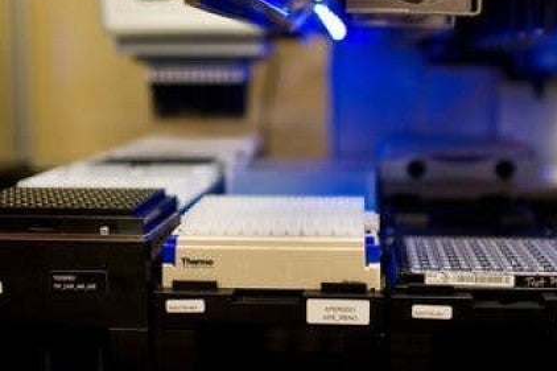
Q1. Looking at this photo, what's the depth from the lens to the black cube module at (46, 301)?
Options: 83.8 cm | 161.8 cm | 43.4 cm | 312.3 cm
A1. 43.4 cm

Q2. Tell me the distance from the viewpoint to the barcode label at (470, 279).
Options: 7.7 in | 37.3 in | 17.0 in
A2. 17.0 in

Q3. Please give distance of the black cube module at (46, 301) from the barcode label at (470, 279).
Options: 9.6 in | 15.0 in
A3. 9.6 in

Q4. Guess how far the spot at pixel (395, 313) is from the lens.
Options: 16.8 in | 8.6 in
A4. 16.8 in

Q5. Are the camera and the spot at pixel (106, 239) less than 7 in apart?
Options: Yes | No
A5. No

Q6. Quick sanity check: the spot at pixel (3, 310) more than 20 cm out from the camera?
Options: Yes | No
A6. Yes

